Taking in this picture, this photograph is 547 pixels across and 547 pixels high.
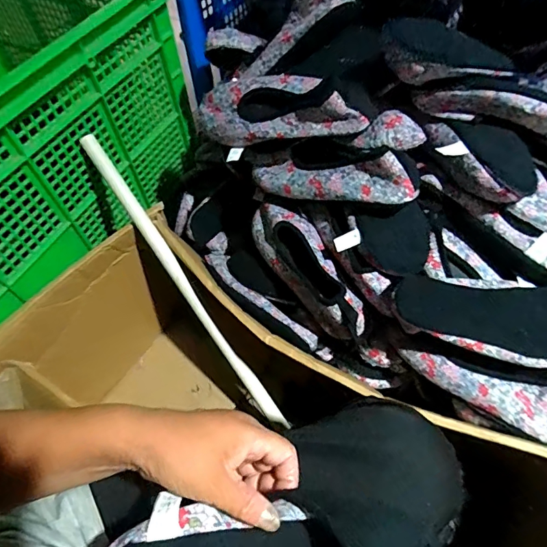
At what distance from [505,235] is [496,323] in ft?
0.376

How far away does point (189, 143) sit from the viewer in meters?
0.916

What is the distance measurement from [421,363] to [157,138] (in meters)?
0.624

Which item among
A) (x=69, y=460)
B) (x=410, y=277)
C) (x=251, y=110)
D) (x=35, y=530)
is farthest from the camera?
(x=251, y=110)

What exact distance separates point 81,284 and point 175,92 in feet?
1.337

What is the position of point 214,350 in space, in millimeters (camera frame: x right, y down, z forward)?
(-128, 166, 923)

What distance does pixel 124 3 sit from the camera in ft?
2.087

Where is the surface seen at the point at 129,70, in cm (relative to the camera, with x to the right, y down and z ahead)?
(-23.7, -33.4, 70.3)

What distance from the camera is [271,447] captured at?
0.331m

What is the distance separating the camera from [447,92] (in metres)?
0.544

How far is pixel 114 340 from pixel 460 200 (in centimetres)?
63.9

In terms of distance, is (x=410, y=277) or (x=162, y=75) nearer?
(x=410, y=277)

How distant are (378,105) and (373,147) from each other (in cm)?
8.5

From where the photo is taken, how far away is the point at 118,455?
0.312m

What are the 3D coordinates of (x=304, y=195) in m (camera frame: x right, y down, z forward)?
(0.043, -0.109, 0.602)

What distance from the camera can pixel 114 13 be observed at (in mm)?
628

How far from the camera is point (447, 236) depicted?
596 millimetres

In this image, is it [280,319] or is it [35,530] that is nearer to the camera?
[35,530]

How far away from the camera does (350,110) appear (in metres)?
0.535

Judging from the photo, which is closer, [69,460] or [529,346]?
[69,460]

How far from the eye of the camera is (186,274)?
2.410 feet

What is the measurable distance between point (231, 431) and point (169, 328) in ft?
1.932

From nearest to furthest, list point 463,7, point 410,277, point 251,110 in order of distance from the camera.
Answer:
point 410,277 < point 251,110 < point 463,7
